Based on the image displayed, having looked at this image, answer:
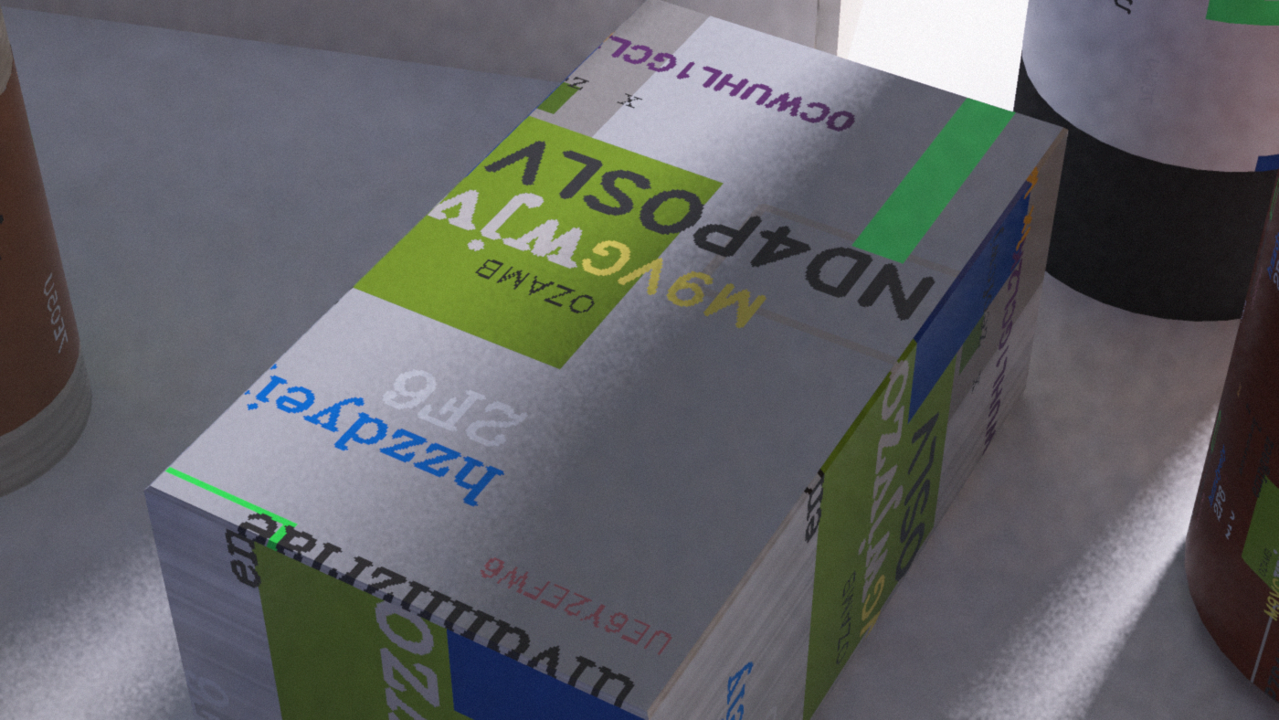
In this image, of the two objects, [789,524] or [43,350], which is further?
[43,350]

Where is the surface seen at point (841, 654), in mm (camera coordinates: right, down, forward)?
(36, 52, 383)

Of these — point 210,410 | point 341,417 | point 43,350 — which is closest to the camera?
point 341,417

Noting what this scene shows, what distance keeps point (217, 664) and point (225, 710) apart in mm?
12

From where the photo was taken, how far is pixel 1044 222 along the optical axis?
1.336 ft

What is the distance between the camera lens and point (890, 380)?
34.9 centimetres

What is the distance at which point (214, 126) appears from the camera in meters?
0.51

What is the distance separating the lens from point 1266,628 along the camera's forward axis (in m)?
0.37

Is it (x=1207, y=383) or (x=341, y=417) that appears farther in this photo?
(x=1207, y=383)

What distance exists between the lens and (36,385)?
16.29 inches

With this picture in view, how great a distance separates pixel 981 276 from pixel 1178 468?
0.08 m

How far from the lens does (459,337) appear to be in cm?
35.5

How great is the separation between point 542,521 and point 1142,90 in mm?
170

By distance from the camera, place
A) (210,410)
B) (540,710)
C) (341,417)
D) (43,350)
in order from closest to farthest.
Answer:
(540,710) → (341,417) → (43,350) → (210,410)

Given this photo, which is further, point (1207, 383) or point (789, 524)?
point (1207, 383)

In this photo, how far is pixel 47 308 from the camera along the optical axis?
41.0cm

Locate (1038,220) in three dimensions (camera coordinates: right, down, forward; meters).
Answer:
(0.074, -0.026, 0.402)

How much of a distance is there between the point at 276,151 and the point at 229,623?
0.18 metres

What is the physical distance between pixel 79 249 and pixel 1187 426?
240 mm

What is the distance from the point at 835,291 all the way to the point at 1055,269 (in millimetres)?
119

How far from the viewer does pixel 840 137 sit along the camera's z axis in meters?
0.40

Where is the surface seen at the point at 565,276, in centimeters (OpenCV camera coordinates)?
(-1.2, -1.4, 36.7)

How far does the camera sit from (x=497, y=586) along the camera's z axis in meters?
0.32
